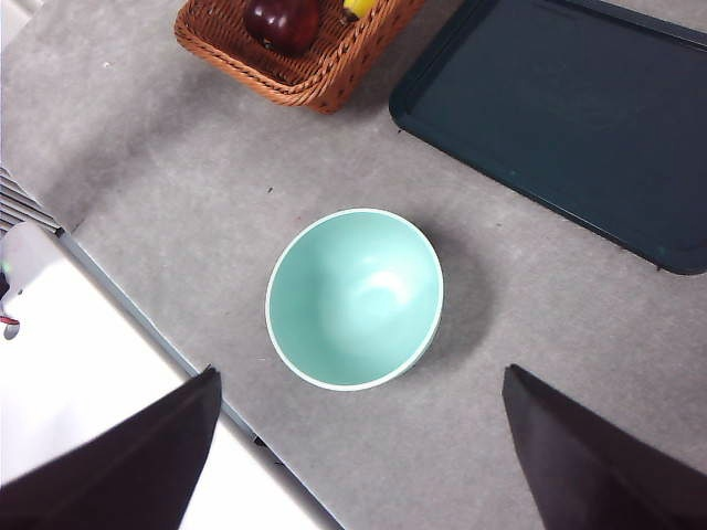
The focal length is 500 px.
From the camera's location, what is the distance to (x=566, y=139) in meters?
0.36

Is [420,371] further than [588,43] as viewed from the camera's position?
No

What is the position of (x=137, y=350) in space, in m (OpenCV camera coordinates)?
(-0.189, 0.073, 0.421)

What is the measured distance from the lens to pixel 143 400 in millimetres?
403

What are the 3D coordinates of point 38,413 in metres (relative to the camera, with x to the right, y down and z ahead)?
(-0.279, 0.130, 0.430)

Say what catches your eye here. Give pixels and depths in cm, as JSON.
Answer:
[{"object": "teal bowl", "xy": [354, 299], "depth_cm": 36.9}, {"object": "counter", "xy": [167, 166], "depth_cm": 48.3}, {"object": "plum", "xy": [284, 22], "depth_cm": 42.0}, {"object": "dark tray", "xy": [574, 123], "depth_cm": 36.3}]

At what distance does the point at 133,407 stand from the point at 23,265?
215mm

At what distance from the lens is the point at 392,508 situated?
0.32 m

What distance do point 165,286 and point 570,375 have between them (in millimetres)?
330

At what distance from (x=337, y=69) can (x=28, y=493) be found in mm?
354

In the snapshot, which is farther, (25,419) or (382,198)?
(25,419)

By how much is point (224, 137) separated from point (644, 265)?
14.42 inches

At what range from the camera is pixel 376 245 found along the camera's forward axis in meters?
0.35

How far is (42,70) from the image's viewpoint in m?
0.61

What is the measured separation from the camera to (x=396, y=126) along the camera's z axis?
1.362ft

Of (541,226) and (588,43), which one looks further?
(588,43)

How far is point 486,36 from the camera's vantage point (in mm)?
413

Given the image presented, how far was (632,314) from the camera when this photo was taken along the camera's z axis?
0.31m
